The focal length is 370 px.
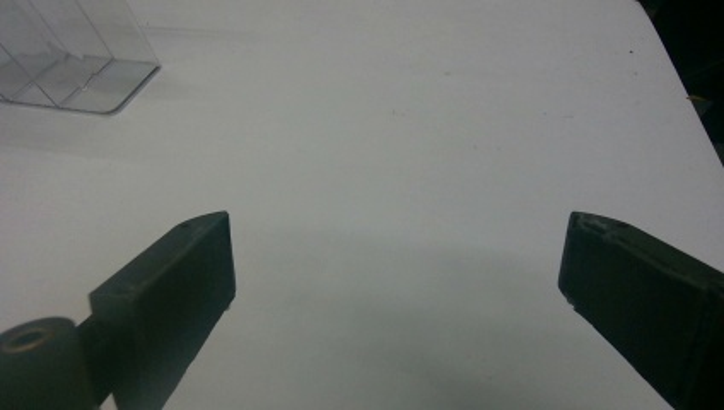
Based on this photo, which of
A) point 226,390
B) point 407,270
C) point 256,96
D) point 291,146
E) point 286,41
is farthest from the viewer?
point 286,41

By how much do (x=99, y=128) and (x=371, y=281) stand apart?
205 millimetres

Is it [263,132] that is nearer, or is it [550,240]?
[550,240]

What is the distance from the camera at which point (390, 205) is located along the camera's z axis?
184mm

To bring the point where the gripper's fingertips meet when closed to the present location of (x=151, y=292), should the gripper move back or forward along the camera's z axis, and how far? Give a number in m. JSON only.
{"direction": "back", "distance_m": 0.050}

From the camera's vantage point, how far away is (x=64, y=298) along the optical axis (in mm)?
163

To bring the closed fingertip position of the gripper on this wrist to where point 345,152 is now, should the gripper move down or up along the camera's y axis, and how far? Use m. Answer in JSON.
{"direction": "up", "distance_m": 0.035}

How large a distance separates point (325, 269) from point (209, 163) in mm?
99

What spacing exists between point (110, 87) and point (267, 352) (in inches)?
9.09

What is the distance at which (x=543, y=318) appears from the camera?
145 mm

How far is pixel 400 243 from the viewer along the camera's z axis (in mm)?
170

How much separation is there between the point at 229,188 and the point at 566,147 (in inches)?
7.19

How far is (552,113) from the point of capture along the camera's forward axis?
219 mm

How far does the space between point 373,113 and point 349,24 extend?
0.116 m

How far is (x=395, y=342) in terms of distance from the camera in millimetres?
143

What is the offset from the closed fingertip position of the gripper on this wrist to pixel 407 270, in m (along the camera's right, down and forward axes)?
(0.011, 0.022, 0.049)

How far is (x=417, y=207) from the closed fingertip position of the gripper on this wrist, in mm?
72

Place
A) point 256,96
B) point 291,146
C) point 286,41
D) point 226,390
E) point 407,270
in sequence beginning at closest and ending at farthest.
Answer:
point 226,390 < point 407,270 < point 291,146 < point 256,96 < point 286,41

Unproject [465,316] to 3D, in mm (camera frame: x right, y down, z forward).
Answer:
(41, 45, 147)

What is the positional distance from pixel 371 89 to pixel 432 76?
43 millimetres

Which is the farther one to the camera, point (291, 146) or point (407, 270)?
point (291, 146)

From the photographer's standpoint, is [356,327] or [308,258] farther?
[308,258]

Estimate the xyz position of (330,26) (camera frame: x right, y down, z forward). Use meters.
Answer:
(-0.025, -0.144, 0.300)

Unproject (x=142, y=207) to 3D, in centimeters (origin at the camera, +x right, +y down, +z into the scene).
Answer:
(-11.4, 0.2, 19.3)

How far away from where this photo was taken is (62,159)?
0.220 meters

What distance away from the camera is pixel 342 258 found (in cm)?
16.7

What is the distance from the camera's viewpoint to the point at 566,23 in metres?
0.281
